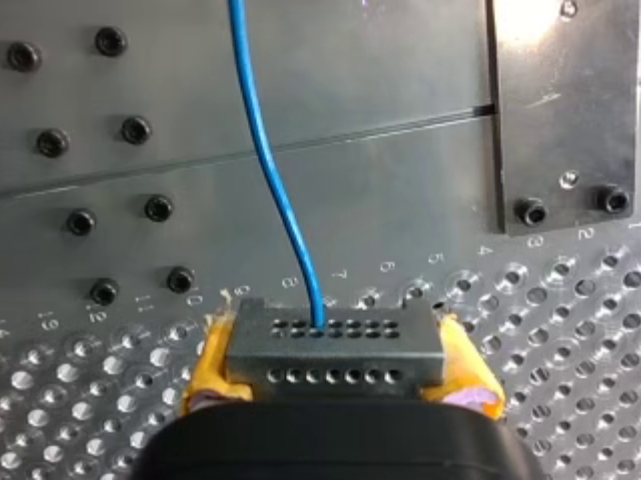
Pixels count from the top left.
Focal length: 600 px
**Question:** Range to the dark connector at (333, 347)?
**Answer:** The camera sees the dark connector at (333, 347) at a depth of 112 millimetres.

**Question:** What is the distance between the camera and the point at (323, 435)?
**Answer:** In camera coordinates, the point at (323, 435) has a depth of 79 millimetres.

**Question:** dist the dark connector at (333, 347) to the point at (405, 39)?
**Answer:** The actual distance between the dark connector at (333, 347) and the point at (405, 39) is close to 138 millimetres.

**Question:** Checking: how far is the point at (255, 163) from my camera right now?
**Answer:** In this image, the depth of the point at (255, 163) is roughly 227 millimetres.

**Question:** please estimate depth for the point at (231, 273)
**Answer:** Seen from the camera, the point at (231, 273) lies at a depth of 243 millimetres.

**Question:** Check whether the distance from the camera to the point at (441, 367) exceeds 200 millimetres. True or false?
**Answer:** False

**Question:** Estimate the camera's range to the point at (413, 125).
**Answer:** Seen from the camera, the point at (413, 125) lies at a depth of 225 millimetres.

